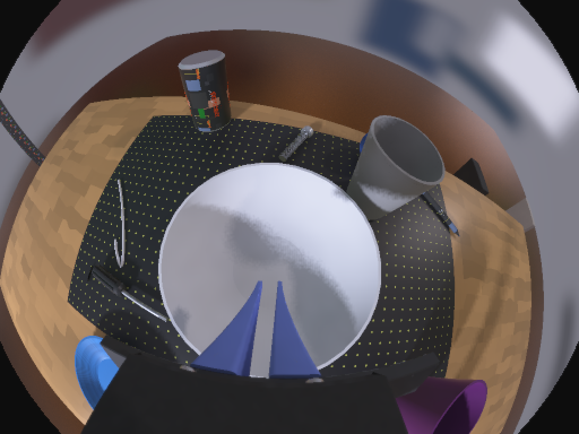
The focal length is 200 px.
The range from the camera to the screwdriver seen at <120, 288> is 6.1 inches.
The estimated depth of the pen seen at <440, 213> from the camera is 10.2 inches.
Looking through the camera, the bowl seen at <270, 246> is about 8.3 inches away.
